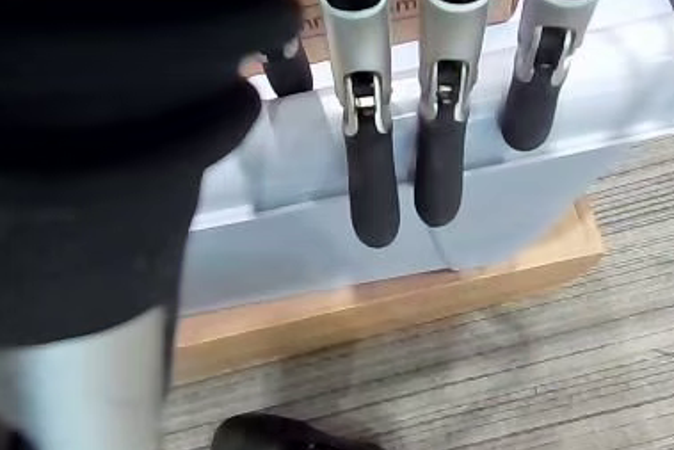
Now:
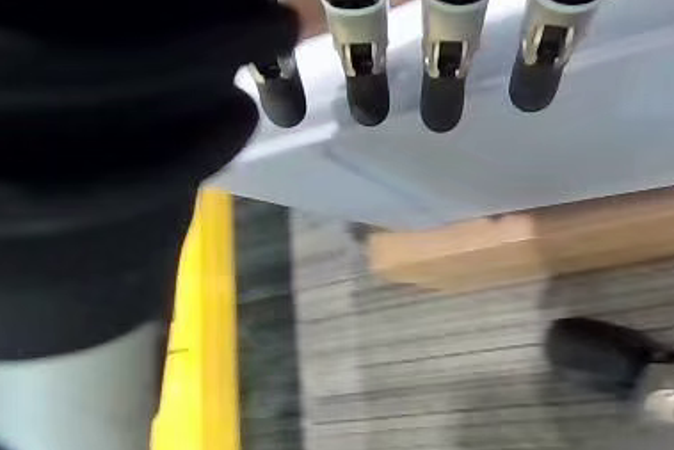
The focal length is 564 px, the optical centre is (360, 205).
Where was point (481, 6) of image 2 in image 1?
on the gripper
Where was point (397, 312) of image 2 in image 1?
hidden
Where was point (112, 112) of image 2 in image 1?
on the gripper
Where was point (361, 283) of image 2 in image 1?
hidden
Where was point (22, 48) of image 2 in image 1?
on the gripper
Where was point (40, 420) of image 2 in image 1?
on the gripper
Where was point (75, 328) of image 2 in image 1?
on the gripper
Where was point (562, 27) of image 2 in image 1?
on the gripper
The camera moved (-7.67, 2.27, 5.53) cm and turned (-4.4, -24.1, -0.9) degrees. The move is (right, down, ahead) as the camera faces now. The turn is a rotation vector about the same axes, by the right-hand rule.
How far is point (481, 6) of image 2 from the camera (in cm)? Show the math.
In image 1: it moves with the camera, so can't triangulate
Estimated depth ~ 14.4 cm
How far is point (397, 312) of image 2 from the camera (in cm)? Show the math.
In image 1: hidden, so can't triangulate
Estimated depth ~ 64.9 cm
